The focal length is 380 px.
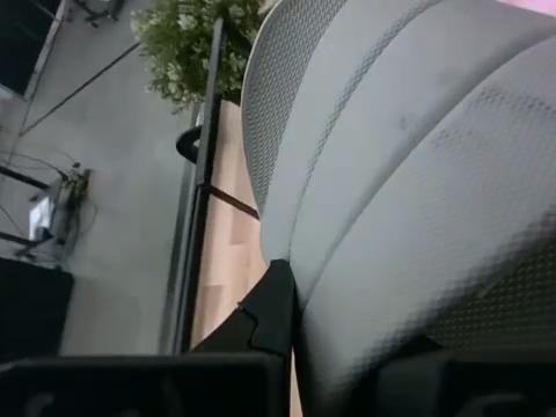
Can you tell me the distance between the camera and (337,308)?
0.239 ft

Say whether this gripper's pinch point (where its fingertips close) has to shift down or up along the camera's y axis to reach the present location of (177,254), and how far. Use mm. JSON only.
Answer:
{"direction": "down", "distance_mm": 218}

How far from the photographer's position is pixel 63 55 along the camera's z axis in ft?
14.62

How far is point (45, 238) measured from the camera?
2688mm

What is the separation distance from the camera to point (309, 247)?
3.39 inches

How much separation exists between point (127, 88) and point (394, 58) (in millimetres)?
3332

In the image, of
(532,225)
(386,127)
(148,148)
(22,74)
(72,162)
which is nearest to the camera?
(532,225)

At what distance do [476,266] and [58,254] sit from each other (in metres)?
3.20

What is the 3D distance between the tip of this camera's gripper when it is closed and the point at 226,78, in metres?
0.39

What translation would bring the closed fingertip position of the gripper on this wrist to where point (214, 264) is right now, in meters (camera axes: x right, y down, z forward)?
(-0.095, 0.059, 0.413)

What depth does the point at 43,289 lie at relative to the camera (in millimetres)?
2282

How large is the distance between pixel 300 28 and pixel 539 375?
99 millimetres

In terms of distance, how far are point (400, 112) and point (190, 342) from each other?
49.0cm

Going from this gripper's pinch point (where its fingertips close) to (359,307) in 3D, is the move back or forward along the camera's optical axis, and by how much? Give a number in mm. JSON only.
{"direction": "back", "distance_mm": 43}

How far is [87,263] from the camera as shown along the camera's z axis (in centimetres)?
244.9

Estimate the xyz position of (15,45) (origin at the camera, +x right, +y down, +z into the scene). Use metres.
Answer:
(-3.259, -2.020, 4.497)

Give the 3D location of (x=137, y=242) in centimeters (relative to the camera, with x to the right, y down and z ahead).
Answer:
(-83.8, 20.3, 219.0)

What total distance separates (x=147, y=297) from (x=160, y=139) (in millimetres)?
1047

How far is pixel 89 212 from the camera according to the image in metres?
2.69

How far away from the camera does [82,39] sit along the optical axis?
4.20 metres

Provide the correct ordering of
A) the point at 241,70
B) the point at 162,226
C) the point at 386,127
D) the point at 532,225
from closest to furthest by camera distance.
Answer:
1. the point at 532,225
2. the point at 386,127
3. the point at 241,70
4. the point at 162,226

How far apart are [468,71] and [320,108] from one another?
0.03 m

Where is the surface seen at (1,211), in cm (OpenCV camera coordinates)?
(-266.8, 2.8, 348.1)

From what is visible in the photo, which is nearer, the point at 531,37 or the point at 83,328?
the point at 531,37

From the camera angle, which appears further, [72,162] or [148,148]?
[72,162]

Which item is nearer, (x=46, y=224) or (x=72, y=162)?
(x=46, y=224)

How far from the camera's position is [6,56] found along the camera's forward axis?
4.44 metres
